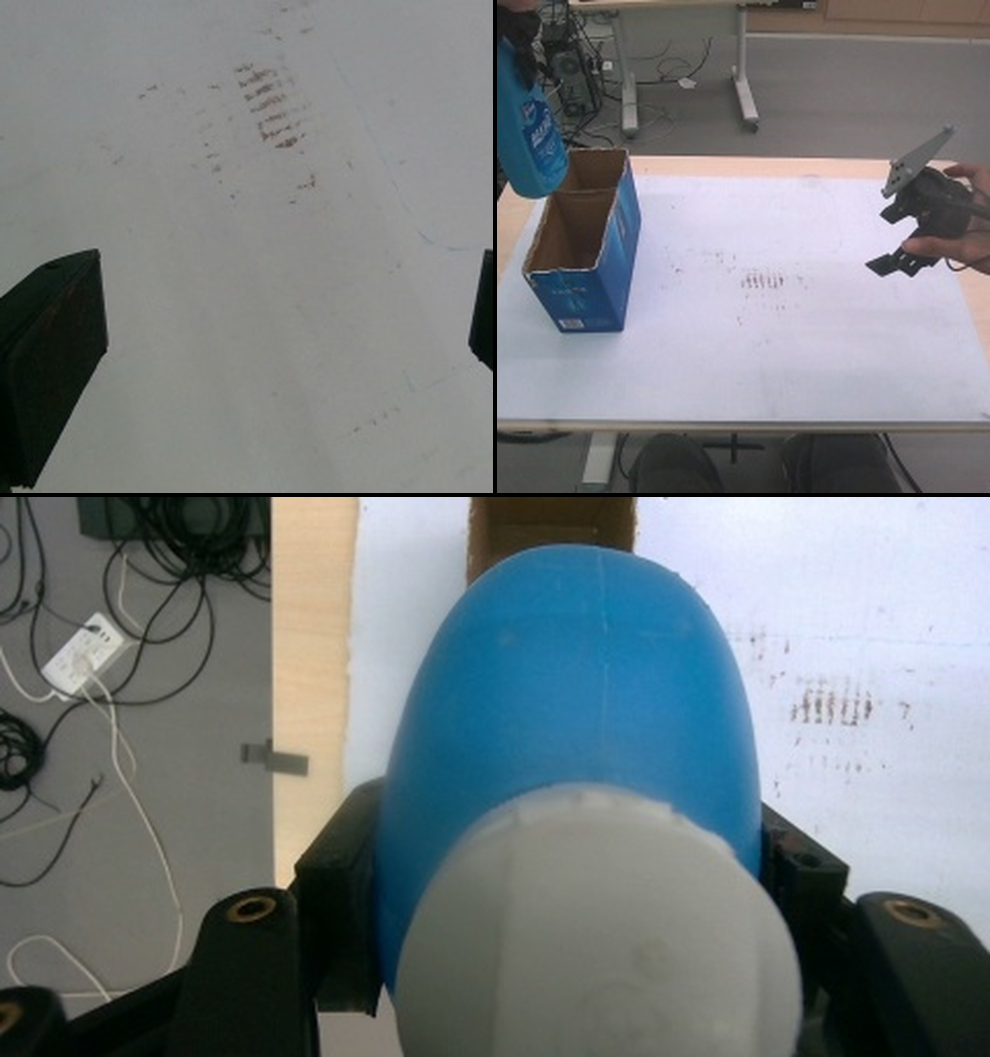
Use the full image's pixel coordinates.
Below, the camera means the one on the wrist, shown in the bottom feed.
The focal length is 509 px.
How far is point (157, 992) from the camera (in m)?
0.07
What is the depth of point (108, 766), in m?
1.21
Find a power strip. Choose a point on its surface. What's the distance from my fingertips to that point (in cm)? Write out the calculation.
Where the fingertips would meet: pixel (538, 811), depth ≈ 11.4 cm
Power strip: pixel (89, 657), depth ≈ 116.5 cm
Ahead = object depth - fingertip depth = 116.5 - 11.4 = 105.1 cm
Right of the fingertips ≈ -95.0 cm
Down from the fingertips ≈ -28.8 cm
Straight-line distance = √(ahead² + right² + down²) = √(105.1² + (-95.0)² + (-28.8)²) = 144.6 cm
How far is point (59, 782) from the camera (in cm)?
122.3
